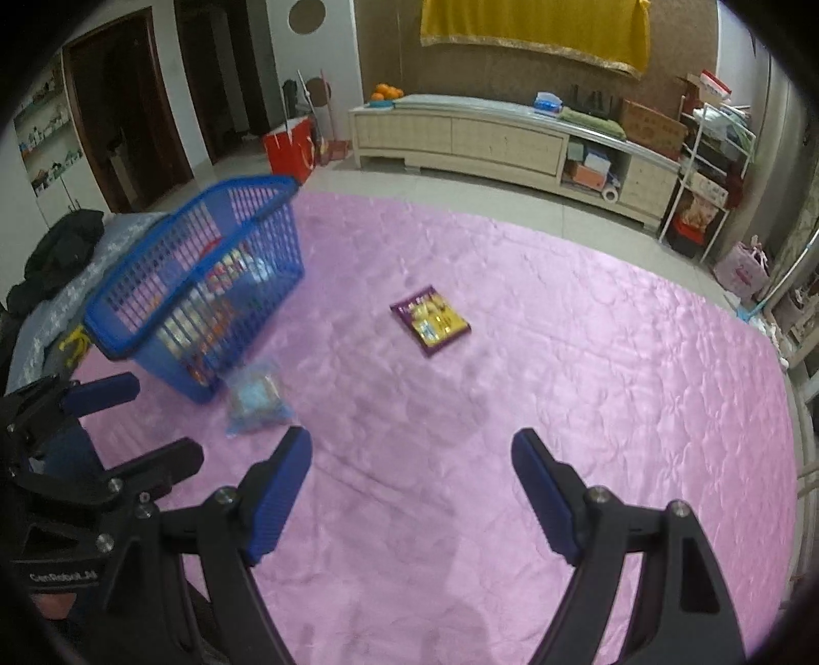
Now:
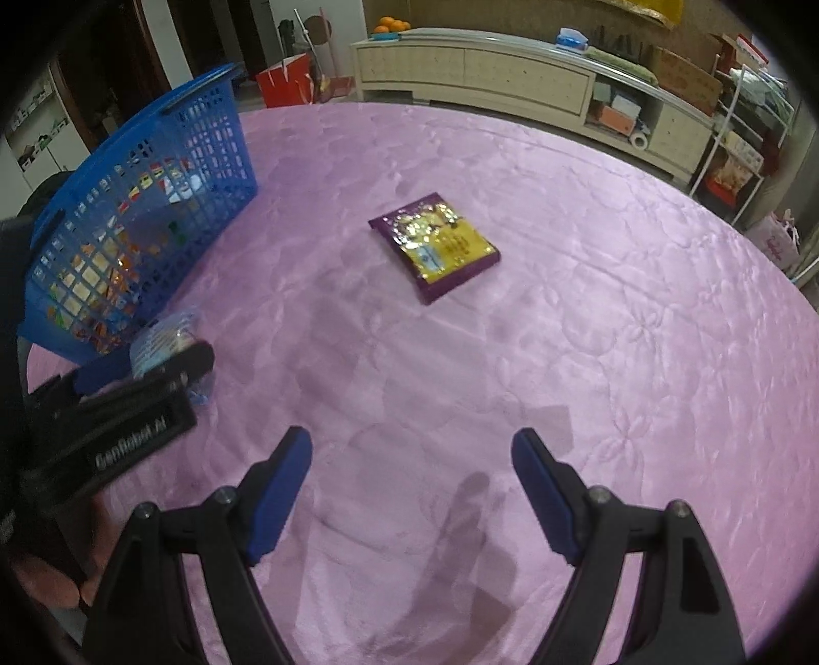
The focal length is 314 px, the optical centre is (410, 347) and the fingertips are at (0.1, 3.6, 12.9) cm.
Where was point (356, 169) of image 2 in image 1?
[376, 263]
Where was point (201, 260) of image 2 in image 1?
[269, 322]
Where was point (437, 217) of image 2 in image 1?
[432, 304]
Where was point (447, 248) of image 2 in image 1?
[439, 325]
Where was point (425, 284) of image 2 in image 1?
[426, 346]
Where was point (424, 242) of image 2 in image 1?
[425, 321]
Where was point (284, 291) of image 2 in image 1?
[339, 349]
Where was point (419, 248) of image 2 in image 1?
[422, 325]
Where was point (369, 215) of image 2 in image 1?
[389, 301]
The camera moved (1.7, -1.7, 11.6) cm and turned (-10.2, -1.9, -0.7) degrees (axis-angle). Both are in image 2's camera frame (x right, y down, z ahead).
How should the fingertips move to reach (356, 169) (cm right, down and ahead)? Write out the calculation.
Match in image 1: (376, 263)
Lens distortion: too large to triangulate
Depth by eye ≈ 22.5 cm
Right of the camera ≈ -4.4 cm
Down from the camera ≈ -14.7 cm
Offset = (right, down, depth) − fingertips = (-4.4, -14.7, 22.5) − (0.1, 3.6, 12.9) = (-4.5, -18.3, 9.6) cm
Between the fingers? no
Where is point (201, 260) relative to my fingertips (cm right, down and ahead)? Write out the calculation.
Match in image 1: (269, 322)
Lens distortion: too large to triangulate
Depth by eye ≈ 19.3 cm
Right of the camera ≈ -15.8 cm
Down from the camera ≈ -6.6 cm
Offset = (right, down, depth) − fingertips = (-15.8, -6.6, 19.3) − (0.1, 3.6, 12.9) = (-15.9, -10.2, 6.4) cm
Between the fingers? no
